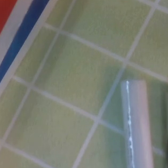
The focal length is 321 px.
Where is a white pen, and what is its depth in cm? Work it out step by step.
Pixel: (136, 133)
Edges: (126, 141), (150, 139)
Apparent size = sqrt((150 - 126)^2 + (141 - 139)^2) = 24 px
Real size: about 1.4 cm
Depth = focal length * real size / apparent size = 321 * 1.4 / 24 = 18.7 cm
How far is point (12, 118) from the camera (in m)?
0.208
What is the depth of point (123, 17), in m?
0.202
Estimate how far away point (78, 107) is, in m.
0.201
